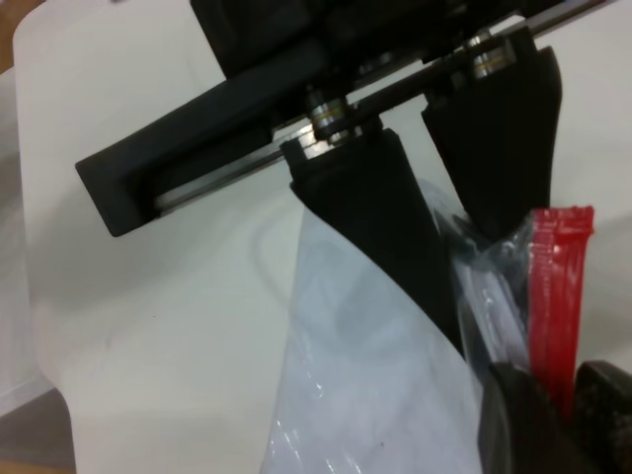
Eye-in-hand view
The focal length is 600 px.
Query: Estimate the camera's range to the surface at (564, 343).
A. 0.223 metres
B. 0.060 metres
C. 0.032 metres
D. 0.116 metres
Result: D.
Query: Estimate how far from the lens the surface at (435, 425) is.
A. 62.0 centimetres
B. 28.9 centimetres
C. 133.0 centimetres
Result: B.
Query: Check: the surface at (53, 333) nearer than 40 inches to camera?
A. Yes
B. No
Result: A.
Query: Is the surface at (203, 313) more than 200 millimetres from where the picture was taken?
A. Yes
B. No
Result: A.
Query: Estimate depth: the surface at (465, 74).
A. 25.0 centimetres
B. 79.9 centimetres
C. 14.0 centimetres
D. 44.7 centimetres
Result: C.
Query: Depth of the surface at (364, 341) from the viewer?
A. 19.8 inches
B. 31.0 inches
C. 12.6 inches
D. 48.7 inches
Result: C.
